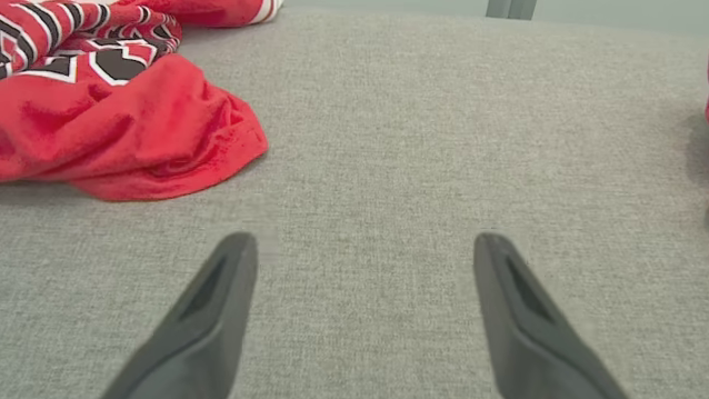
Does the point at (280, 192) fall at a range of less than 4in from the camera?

no

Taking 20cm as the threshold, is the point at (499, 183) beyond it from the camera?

yes

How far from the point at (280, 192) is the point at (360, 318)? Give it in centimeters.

My estimate is 7.6cm.

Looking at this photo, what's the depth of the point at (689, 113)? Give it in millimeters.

Close to 321mm.

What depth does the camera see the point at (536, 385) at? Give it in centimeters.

It's about 7.7cm away.

